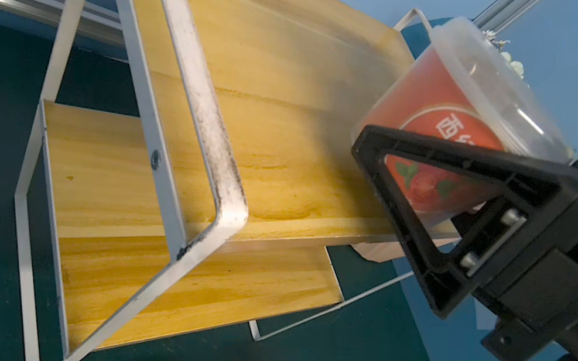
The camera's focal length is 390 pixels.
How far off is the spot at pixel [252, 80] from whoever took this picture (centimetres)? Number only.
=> 20.0
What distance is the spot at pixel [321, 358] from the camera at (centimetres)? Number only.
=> 58.7
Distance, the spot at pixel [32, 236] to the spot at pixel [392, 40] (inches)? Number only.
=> 15.9
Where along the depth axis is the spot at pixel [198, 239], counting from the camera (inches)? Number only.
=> 4.9
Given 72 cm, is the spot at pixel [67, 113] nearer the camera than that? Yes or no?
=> yes
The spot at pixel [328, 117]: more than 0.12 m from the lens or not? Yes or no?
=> yes
